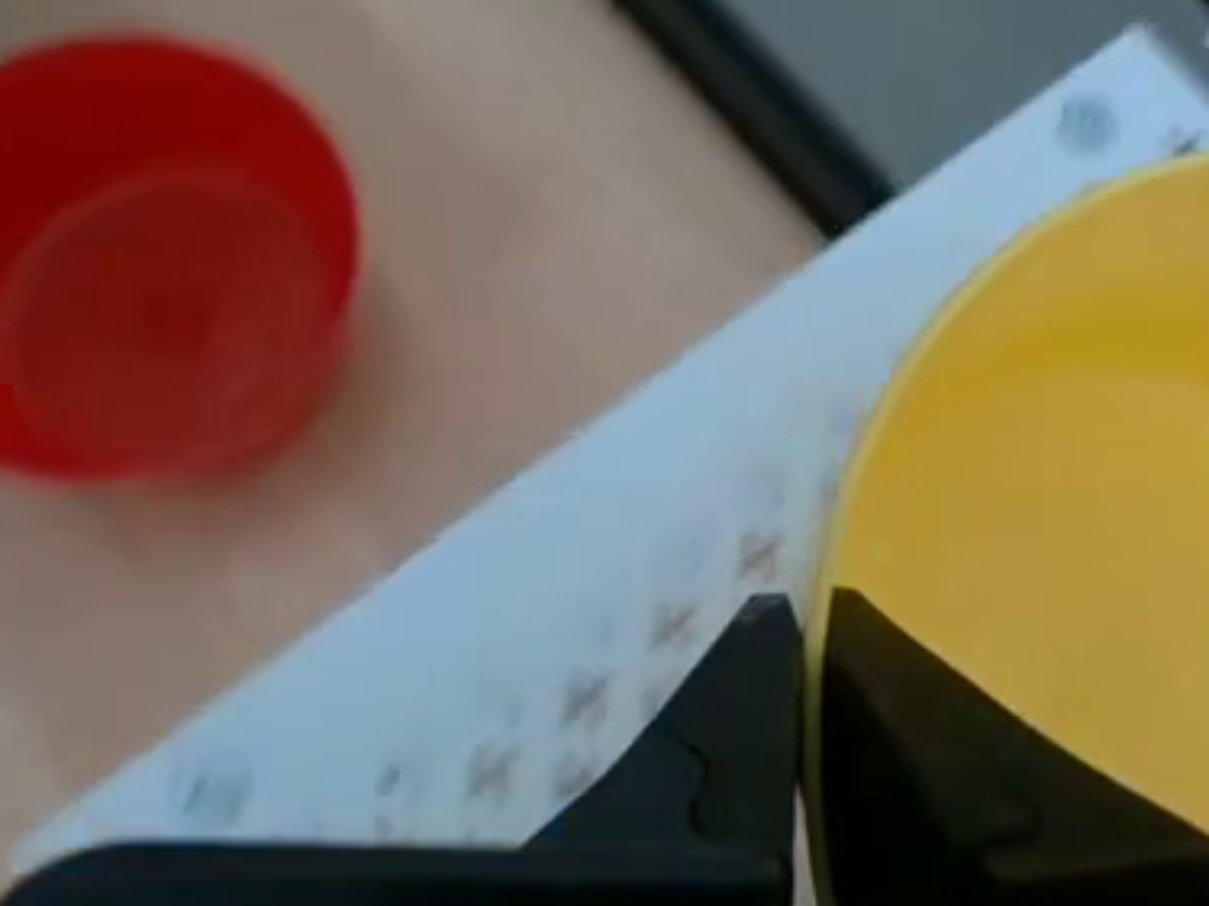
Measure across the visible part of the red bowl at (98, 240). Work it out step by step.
Actual size ≈ 11.1 cm
Edges: (98, 40), (98, 478)
Apparent size = 478 − 40 = 438 px
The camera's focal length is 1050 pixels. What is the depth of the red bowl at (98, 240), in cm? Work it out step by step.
Depth = focal length × actual size ÷ apparent size = 1050 × 11.1 ÷ 438 = 26.6 cm
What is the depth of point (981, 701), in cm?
7.9
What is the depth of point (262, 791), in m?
0.13
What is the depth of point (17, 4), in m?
0.31
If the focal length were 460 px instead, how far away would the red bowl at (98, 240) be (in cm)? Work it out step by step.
Depth = focal length × actual size ÷ apparent size = 460 × 11.1 ÷ 438 = 11.7 cm
